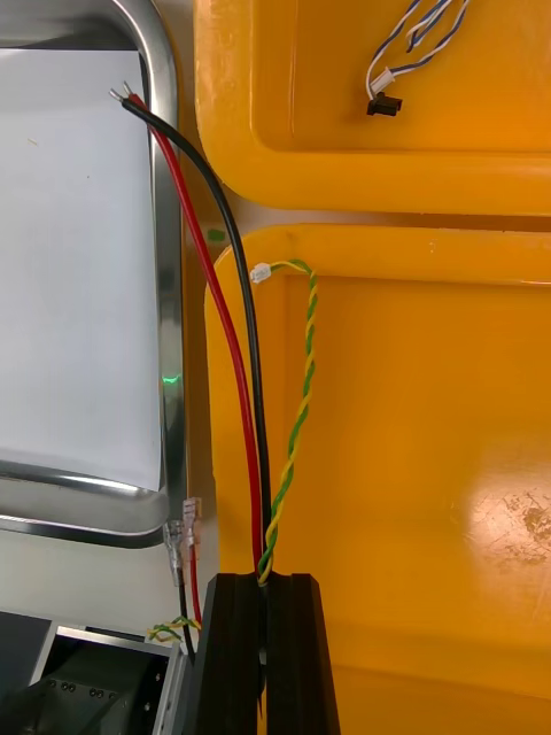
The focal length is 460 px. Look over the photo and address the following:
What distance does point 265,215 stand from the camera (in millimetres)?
199

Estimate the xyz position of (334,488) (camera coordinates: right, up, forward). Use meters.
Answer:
(0.037, -0.066, 0.246)

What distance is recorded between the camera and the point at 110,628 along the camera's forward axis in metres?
0.326

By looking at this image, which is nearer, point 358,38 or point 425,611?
point 358,38

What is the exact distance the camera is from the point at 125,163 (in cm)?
19.4

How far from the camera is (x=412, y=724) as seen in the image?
0.898 ft

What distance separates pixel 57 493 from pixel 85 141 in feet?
0.617

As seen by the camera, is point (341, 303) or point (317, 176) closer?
point (317, 176)

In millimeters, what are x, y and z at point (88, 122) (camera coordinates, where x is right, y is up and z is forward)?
(-75, 104, 190)

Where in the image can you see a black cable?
(248, 295)

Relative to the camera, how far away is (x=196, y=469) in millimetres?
257

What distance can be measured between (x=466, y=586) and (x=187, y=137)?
0.277m

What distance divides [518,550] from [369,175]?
0.730 feet

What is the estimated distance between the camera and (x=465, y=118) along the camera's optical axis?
0.563 ft

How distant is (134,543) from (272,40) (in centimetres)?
23.4

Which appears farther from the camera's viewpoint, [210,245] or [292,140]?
[210,245]

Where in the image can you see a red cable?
[224, 308]

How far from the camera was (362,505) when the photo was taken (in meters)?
0.248

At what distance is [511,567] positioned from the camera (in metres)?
0.249
